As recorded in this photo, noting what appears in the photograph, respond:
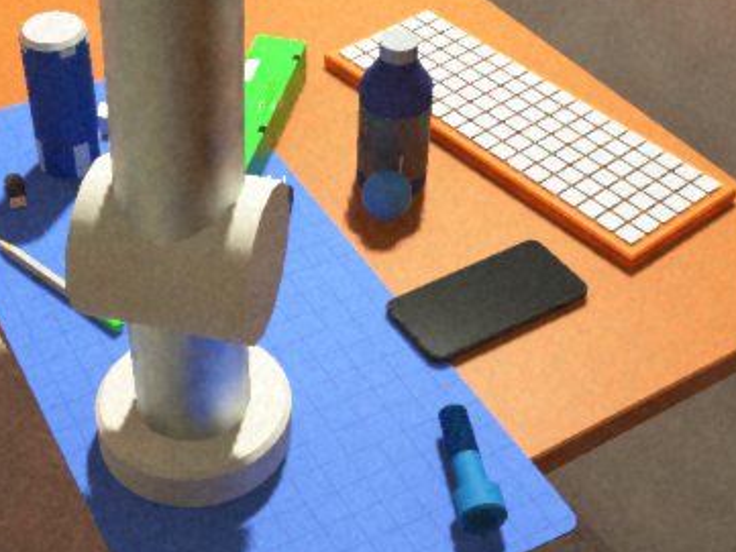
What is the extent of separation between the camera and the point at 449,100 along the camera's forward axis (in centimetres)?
112.8

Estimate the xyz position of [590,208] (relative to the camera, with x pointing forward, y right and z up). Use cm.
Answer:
(102.8, 17.3, 5.3)

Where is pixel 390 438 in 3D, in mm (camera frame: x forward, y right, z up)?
(872, 14, -108)

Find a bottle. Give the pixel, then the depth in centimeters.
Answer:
(394,111), 99.6 centimeters

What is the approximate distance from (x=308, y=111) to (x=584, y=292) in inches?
12.29

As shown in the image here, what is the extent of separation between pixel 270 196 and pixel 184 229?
0.053 metres

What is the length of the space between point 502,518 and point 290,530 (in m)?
0.130

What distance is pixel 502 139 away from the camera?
42.92 inches

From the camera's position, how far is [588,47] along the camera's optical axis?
135.8 cm

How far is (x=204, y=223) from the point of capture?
0.705 metres

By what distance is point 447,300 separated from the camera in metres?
0.957

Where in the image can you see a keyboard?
[549,143]

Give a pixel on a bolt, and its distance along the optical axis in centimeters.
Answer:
(469, 475), 82.1 centimeters

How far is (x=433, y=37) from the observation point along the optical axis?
3.938 ft

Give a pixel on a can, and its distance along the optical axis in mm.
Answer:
[62, 94], 992 mm

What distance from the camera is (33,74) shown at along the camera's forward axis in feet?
3.224

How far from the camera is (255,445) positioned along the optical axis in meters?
0.819
